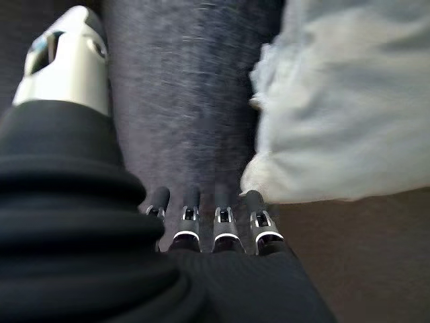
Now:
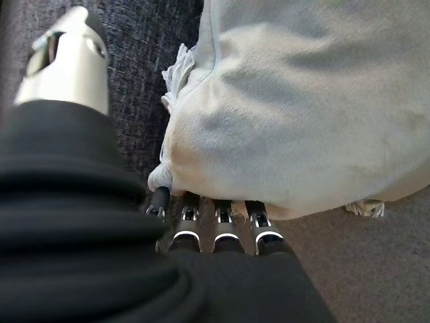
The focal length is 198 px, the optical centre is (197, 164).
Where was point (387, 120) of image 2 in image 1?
out of view
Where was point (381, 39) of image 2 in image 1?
out of view
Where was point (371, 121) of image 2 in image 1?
out of view
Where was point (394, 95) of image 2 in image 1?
out of view
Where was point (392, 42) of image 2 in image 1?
out of view
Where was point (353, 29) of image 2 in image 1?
out of view
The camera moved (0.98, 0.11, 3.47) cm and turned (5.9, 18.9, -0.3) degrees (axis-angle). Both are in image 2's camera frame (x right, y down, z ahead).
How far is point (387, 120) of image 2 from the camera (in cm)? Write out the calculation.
Same point in image 1: out of view, so can't triangulate
Depth ≈ 10.0 cm
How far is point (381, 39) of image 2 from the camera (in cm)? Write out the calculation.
Same point in image 1: out of view, so can't triangulate
Depth ≈ 8.7 cm
